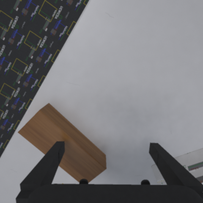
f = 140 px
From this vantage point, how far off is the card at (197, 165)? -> 7.3 inches.
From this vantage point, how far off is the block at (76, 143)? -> 5.8 inches.
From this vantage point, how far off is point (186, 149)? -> 7.0 inches.
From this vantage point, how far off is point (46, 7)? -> 30.7 inches.
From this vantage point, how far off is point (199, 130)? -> 6.8 inches.
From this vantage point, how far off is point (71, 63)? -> 5.9 inches.
